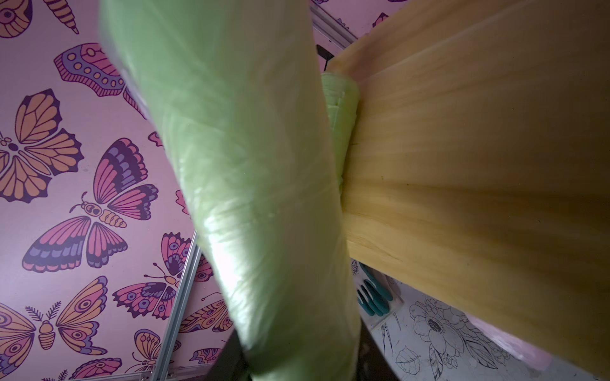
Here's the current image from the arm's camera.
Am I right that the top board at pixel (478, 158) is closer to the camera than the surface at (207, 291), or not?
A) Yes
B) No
A) Yes
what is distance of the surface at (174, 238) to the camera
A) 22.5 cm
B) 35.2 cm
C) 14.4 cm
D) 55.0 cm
D) 55.0 cm
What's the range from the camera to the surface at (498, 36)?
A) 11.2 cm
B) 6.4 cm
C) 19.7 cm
A) 11.2 cm
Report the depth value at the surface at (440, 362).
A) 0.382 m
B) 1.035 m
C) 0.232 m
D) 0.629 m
A) 0.382 m
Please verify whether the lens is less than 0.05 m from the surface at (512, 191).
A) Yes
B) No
B) No
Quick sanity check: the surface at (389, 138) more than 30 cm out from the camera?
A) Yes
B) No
B) No
